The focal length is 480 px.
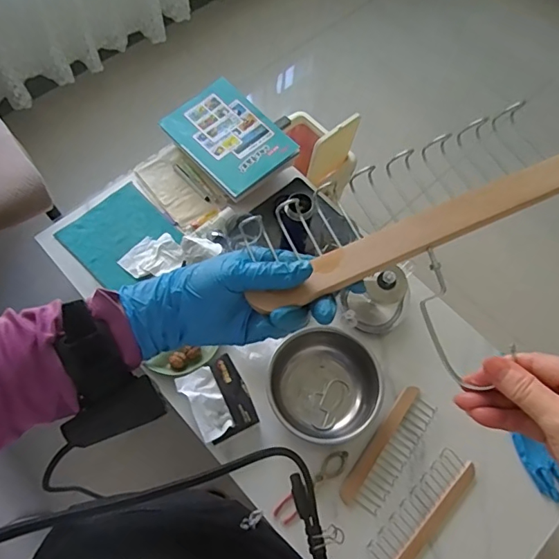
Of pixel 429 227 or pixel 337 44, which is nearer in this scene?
pixel 429 227

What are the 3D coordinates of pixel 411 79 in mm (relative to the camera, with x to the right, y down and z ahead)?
(639, -972, 2328)

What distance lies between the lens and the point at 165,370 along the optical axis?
0.97 m

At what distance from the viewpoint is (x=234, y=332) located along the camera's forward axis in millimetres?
376

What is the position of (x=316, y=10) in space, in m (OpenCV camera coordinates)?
(0.171, -1.239, 2.212)

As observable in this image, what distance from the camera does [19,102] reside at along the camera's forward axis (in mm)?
1753

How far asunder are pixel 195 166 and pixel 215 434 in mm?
681

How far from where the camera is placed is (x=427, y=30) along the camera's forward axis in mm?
2245

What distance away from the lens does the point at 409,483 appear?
3.075 ft

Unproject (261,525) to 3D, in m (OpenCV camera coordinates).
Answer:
(-0.015, 0.206, 0.402)

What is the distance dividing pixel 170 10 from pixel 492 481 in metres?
1.95

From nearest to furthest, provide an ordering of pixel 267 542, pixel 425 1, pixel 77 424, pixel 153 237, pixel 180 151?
1. pixel 77 424
2. pixel 267 542
3. pixel 153 237
4. pixel 180 151
5. pixel 425 1

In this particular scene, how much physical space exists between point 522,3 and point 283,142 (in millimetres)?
1653

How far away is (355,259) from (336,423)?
0.69 meters

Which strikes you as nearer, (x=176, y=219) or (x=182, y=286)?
(x=182, y=286)

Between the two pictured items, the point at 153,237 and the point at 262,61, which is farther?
the point at 262,61

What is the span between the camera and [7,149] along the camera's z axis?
1191 mm

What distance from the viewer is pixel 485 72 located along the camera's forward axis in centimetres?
222.0

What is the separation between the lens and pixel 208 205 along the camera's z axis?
117.1 cm

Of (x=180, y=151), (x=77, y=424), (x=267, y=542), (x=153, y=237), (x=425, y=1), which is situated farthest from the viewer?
(x=425, y=1)

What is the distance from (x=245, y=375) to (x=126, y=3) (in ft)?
5.13

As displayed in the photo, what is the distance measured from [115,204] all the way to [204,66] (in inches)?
48.30

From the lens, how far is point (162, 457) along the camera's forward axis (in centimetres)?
112.2
